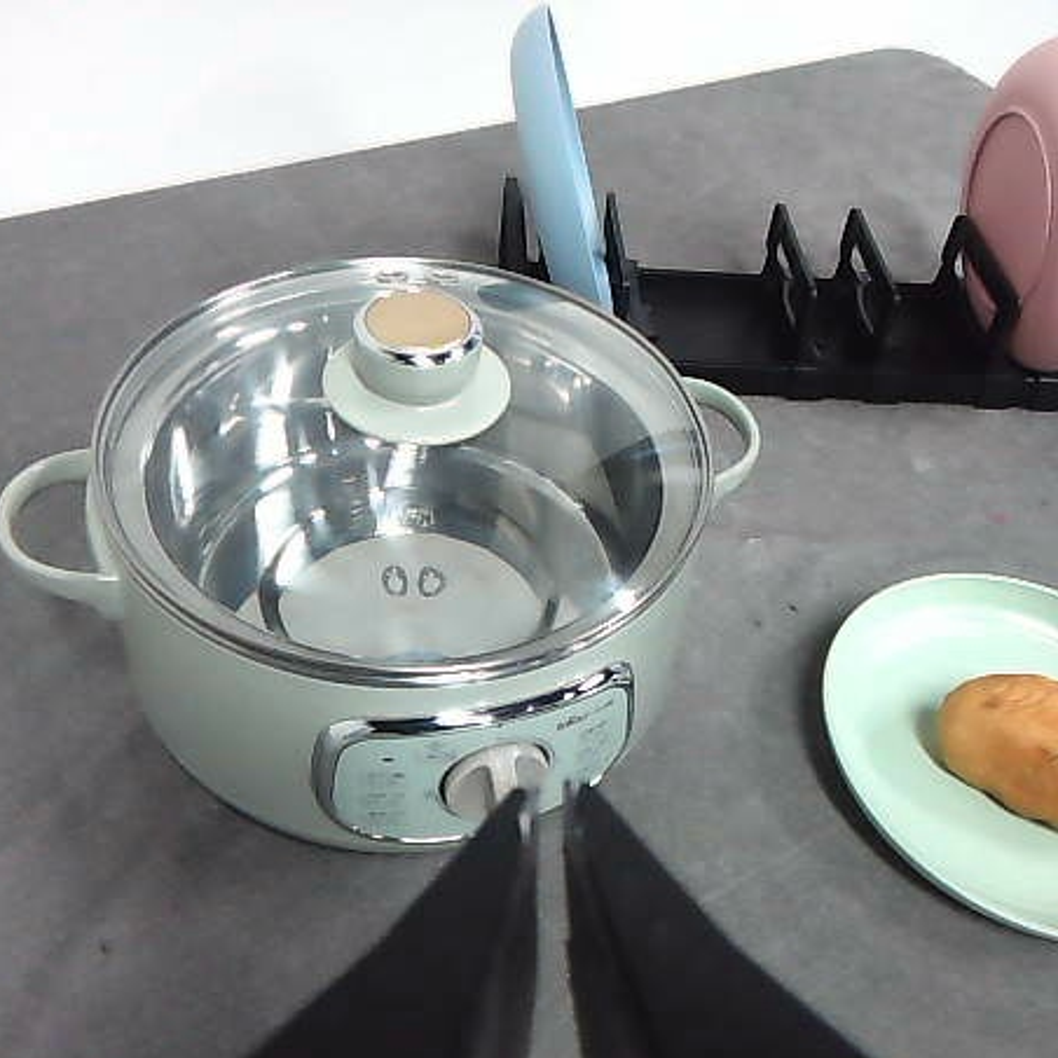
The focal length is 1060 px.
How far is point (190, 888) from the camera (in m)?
0.44
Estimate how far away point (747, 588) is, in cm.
58.4
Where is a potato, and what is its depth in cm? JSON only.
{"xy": [1028, 738], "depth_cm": 47.2}
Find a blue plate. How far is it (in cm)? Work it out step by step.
Location: (553, 176)
Edge pixels: (523, 168), (584, 156)
Size in the image = √((584 − 523)² + (168 − 156)²) = 62 px
Physical size ≈ 3.3 cm
Depth = focal length × physical size / size in the image = 1060 × 3.3 / 62 = 56.4 cm
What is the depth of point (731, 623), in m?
0.56
